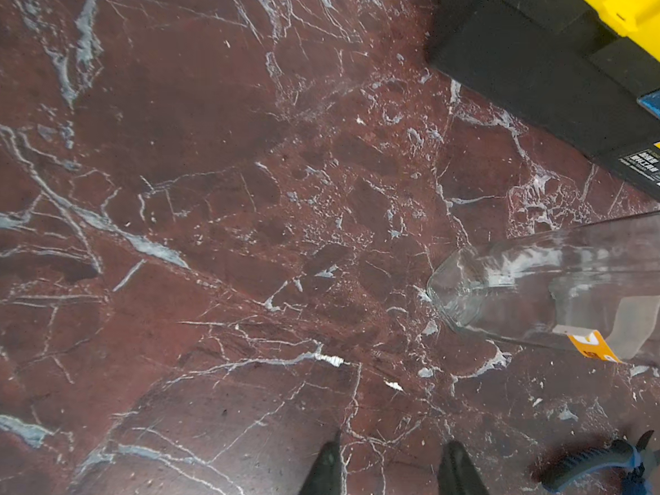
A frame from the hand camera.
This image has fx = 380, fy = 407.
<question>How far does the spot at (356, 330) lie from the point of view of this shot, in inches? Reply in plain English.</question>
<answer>The spot at (356, 330) appears at a camera distance of 10.8 in.</answer>
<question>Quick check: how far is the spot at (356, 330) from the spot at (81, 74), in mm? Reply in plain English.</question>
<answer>distance from the spot at (356, 330) to the spot at (81, 74) is roughly 223 mm</answer>
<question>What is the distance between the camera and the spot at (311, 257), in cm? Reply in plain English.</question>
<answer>The distance between the lens and the spot at (311, 257) is 27.1 cm.</answer>
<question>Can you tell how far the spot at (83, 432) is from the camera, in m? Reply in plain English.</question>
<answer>The z-distance from the camera to the spot at (83, 432) is 0.229 m.</answer>
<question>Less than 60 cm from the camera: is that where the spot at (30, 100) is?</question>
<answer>Yes.</answer>
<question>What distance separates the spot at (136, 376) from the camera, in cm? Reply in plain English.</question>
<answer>The distance from the camera to the spot at (136, 376) is 23.8 cm.</answer>
